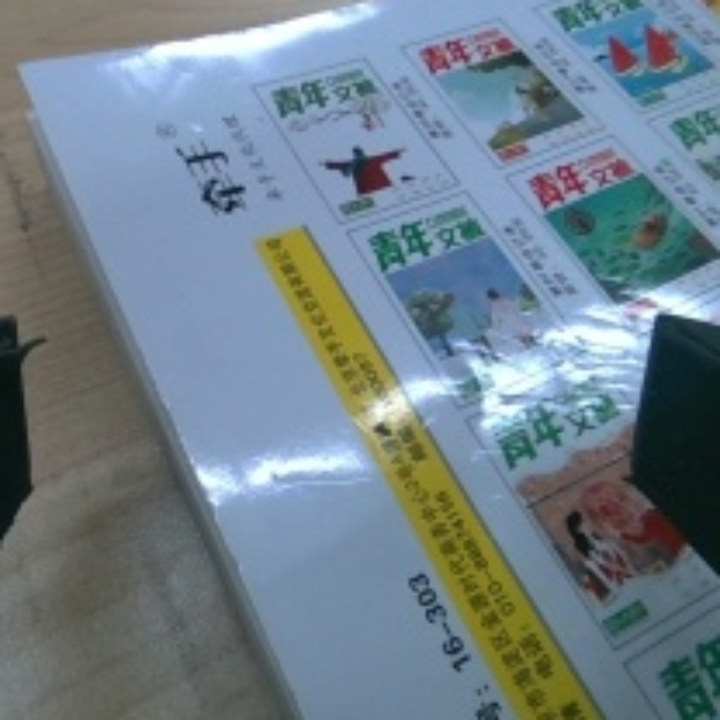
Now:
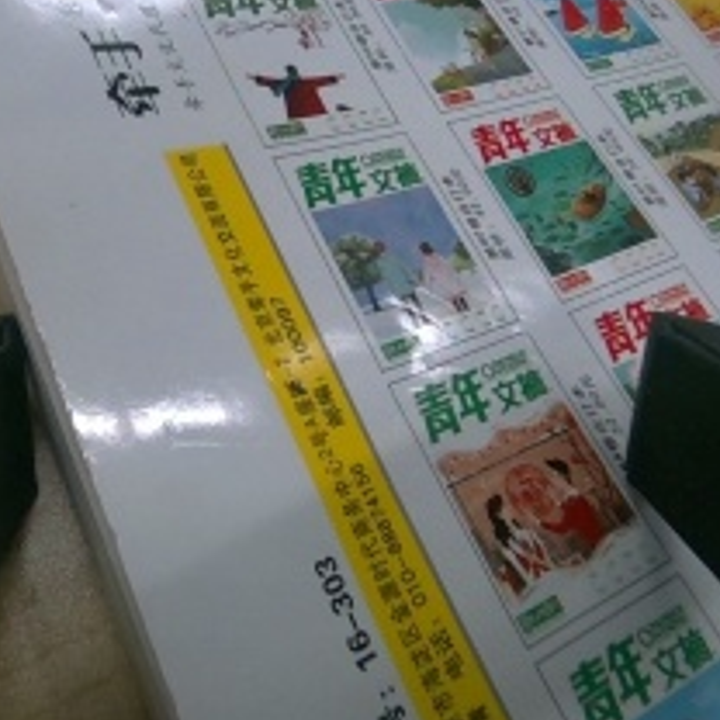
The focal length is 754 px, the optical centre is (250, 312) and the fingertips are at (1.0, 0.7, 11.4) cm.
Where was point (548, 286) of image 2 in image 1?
[614, 315]
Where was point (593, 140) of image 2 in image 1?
[651, 172]
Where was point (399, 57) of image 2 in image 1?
[455, 123]
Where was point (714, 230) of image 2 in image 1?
out of view
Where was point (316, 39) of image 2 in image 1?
[378, 120]
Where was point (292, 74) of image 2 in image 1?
[358, 155]
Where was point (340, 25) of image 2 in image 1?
[399, 104]
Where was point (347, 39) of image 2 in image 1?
[406, 116]
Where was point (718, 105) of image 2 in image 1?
out of view
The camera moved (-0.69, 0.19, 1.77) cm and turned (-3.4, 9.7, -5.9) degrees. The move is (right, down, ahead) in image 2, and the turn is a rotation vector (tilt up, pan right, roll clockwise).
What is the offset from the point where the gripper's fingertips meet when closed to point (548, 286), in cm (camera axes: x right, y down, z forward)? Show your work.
Match in image 1: (614, 315)
Lens distortion: small
With the camera's turn undone = (614, 315) rotated by (3.4, -9.7, 5.9) degrees = (468, 300)
Disparity in x = 468 − 548 = -80 px
Pixels from centre = 468 − 250 = 218 px
Depth = (focal length × move right − pixels from centre × move ahead) ÷ disparity = (754 × (-0.69) − 218 × 1.77) ÷ (-80) = (-520.26 − 385.86) ÷ (-80) = -906.12 ÷ (-80) = 11.3 cm
Right of the camera = (x − centre x) × depth ÷ focal length = (548 − 250) × 11.3 ÷ 754 = 4.5 cm
Down from the camera = (y − centre y) × depth ÷ focal length = (286 − 312) × 11.3 ÷ 754 = -0.4 cm
From the fingertips = (right, down, depth) − fingertips = (4.5, -0.4, 11.3) − (1.0, 0.7, 11.4) = (3.5, -1.1, -0.1) cm
Between the fingers? maybe
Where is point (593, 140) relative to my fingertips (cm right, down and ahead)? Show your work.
Match in image 1: (651, 172)
Lens distortion: small
With the camera's turn undone = (651, 172) rotated by (3.4, -9.7, 5.9) degrees = (516, 170)
Disparity in x = 516 − 593 = -77 px
Pixels from centre = 516 − 250 = 266 px
Depth = (focal length × move right − pixels from centre × move ahead) ÷ disparity = (754 × (-0.69) − 266 × 1.77) ÷ (-77) = (-520.26 − 470.82) ÷ (-77) = -991.08 ÷ (-77) = 12.9 cm
Right of the camera = (x − centre x) × depth ÷ focal length = (593 − 250) × 12.9 ÷ 754 = 5.9 cm
Down from the camera = (y − centre y) × depth ÷ focal length = (140 − 312) × 12.9 ÷ 754 = -2.9 cm
From the fingertips = (right, down, depth) − fingertips = (5.9, -2.9, 12.9) − (1.0, 0.7, 11.4) = (4.9, -3.6, 1.5) cm
Between the fingers? no
